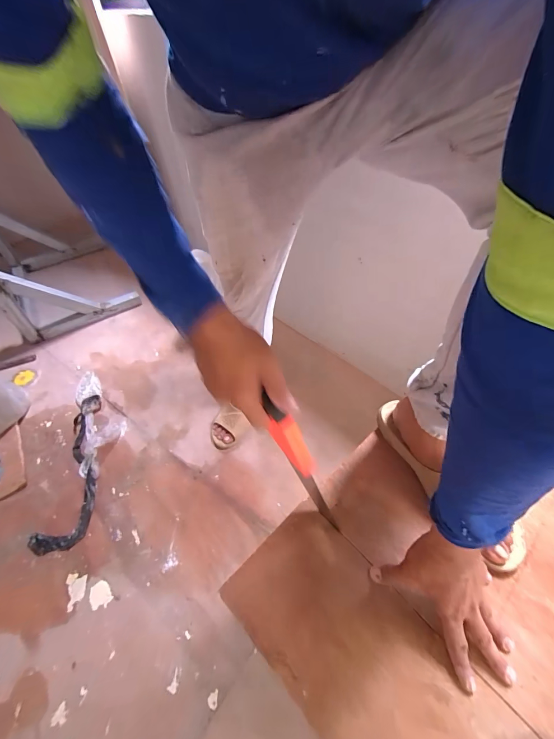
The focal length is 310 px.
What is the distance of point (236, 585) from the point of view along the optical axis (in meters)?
0.42

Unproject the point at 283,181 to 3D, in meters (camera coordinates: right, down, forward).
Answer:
(0.009, -0.265, 0.441)

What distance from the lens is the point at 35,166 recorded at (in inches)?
65.91

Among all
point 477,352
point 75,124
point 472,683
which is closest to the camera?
point 477,352

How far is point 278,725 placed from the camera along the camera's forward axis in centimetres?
62.4

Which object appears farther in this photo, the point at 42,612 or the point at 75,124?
the point at 42,612

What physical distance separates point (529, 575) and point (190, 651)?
0.71 m

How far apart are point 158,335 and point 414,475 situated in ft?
4.00

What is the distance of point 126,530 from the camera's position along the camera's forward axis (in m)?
0.88

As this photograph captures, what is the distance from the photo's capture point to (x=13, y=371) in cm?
130.1

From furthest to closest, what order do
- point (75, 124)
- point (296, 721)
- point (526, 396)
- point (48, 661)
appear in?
1. point (48, 661)
2. point (296, 721)
3. point (75, 124)
4. point (526, 396)

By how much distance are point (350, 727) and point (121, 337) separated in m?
1.45

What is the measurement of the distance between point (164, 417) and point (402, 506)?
0.87 m

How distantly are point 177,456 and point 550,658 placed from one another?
0.92 m

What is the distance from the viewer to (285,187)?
444 mm

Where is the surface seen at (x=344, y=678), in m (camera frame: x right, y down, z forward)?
(0.079, 0.359, 0.365)

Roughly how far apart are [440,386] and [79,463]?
3.588ft

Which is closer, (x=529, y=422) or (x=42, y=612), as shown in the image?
(x=529, y=422)

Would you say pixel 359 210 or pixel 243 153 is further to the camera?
pixel 359 210

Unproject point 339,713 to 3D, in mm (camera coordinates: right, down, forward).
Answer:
(69, 381, 347)

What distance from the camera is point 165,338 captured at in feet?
4.59

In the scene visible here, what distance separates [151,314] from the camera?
148.9 centimetres

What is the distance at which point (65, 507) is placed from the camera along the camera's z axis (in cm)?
91.6
